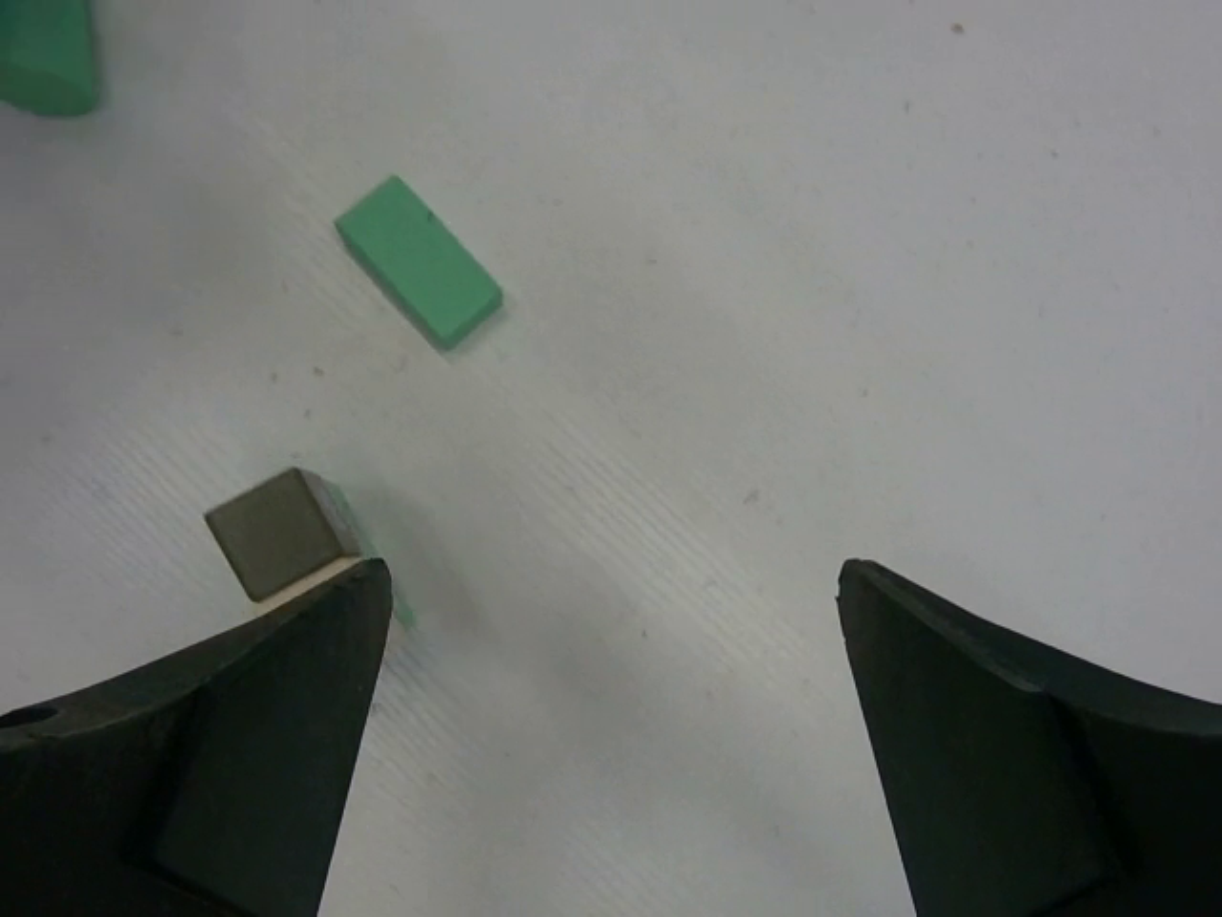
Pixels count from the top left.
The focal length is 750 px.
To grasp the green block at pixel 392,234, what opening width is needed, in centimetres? Approximately 3.1 centimetres.
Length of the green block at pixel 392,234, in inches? Approximately 2.4 inches.
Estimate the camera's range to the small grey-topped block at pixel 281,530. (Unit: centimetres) Approximately 21.0 centimetres.
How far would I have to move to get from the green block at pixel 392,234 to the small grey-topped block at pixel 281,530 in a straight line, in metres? Approximately 0.118 metres.
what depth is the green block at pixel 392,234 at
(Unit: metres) Approximately 0.269 metres.
